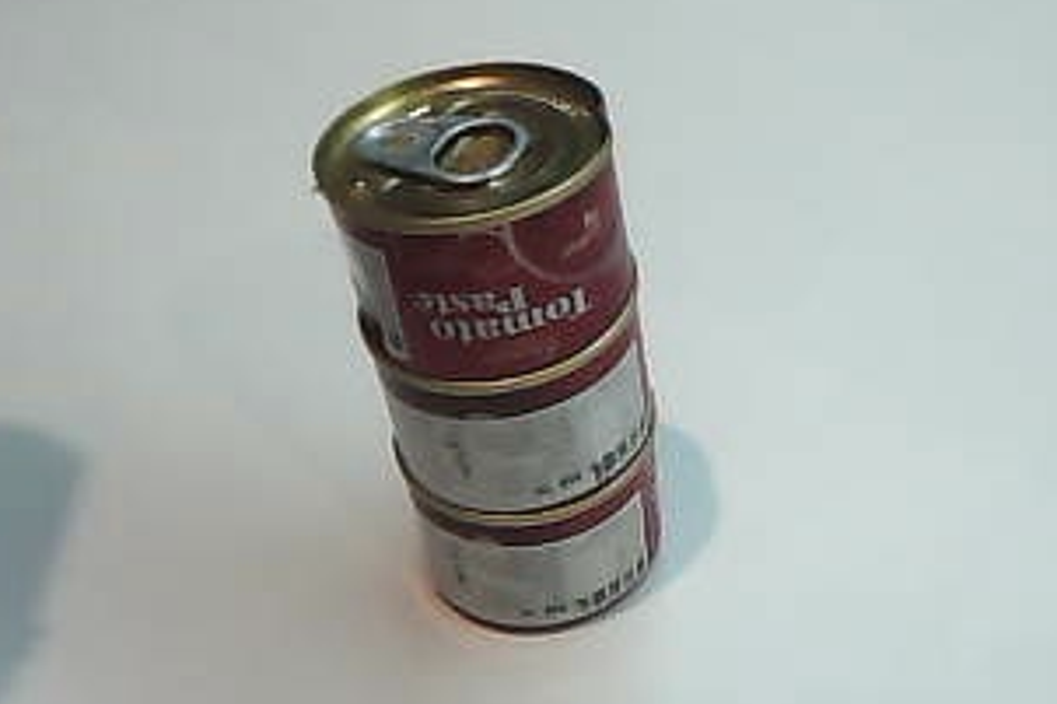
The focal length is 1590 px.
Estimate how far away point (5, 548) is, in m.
0.36
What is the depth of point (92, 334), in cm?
41.1
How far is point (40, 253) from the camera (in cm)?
43.8
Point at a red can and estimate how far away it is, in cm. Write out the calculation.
Position in the image: (470, 176)
Endpoints: (348, 245), (618, 200)
Size in the image = √((618 - 348)² + (245 - 200)²) = 274 px
True size ≈ 4.8 cm
Distance = focal length × true size / size in the image = 1590 × 4.8 / 274 = 27.9 cm
